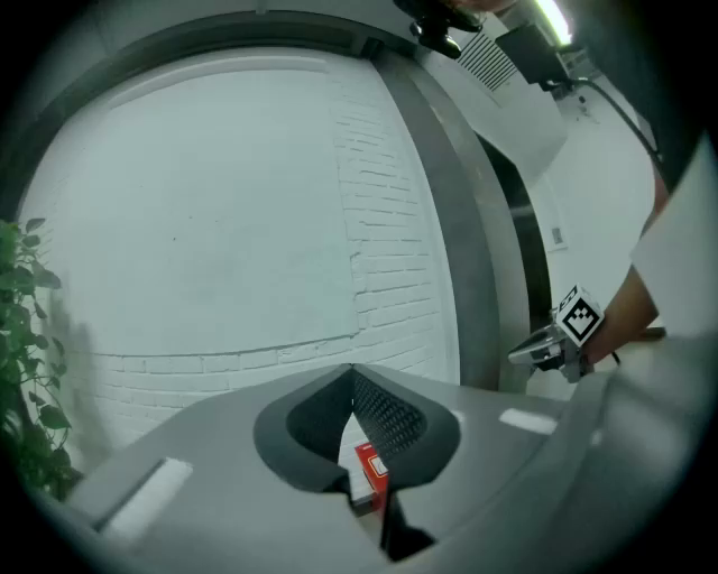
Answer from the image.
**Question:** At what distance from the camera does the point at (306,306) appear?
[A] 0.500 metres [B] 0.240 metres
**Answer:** A

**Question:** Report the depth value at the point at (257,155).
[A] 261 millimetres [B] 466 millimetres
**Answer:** B

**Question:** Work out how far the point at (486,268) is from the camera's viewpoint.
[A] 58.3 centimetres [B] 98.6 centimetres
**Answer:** A

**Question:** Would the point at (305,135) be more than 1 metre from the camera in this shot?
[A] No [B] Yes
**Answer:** A

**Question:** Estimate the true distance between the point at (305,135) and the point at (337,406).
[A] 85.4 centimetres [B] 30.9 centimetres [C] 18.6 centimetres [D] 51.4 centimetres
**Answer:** A

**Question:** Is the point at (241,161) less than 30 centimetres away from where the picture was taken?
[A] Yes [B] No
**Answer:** B

